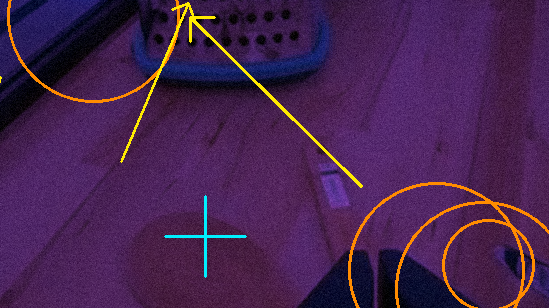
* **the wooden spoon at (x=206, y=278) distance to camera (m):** 0.304
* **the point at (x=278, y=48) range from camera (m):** 0.433
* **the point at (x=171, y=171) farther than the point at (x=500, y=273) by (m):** 0.077
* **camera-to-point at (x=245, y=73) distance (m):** 0.433
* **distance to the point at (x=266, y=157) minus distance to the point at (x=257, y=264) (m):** 0.089
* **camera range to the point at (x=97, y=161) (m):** 0.396
